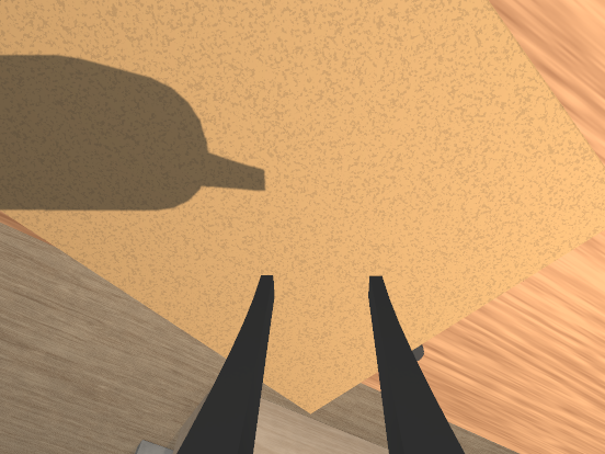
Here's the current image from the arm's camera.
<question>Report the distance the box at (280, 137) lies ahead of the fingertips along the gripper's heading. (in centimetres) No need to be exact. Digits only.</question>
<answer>6</answer>
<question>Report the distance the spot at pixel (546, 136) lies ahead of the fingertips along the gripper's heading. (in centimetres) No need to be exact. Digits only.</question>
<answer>6</answer>
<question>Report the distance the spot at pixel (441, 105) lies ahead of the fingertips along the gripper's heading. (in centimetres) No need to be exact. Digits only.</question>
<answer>6</answer>
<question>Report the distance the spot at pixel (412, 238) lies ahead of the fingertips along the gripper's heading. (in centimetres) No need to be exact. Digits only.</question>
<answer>6</answer>
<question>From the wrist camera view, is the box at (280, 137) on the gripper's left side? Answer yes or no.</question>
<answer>Yes.</answer>
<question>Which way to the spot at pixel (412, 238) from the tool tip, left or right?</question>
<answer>right</answer>
